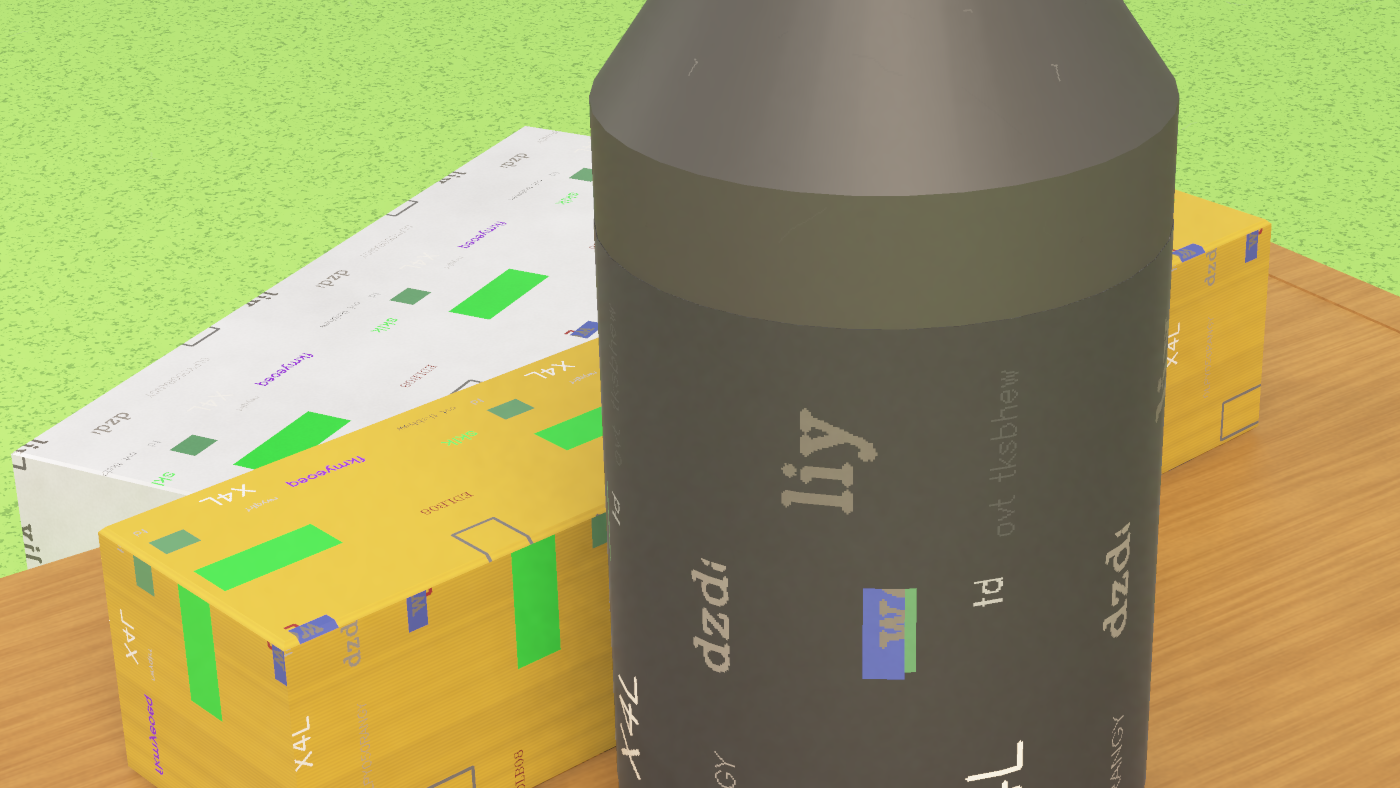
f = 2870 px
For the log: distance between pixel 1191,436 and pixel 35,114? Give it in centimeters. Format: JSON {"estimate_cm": 84.2}
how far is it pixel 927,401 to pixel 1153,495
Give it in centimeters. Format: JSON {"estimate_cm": 4.2}
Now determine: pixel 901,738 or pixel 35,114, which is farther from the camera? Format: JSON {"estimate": "pixel 35,114"}
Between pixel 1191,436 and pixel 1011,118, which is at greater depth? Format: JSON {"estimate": "pixel 1191,436"}
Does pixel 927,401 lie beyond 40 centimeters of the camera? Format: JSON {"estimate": false}
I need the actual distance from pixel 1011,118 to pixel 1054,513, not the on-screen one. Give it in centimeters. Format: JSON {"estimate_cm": 4.6}
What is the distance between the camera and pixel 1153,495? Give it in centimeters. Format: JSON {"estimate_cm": 33.3}
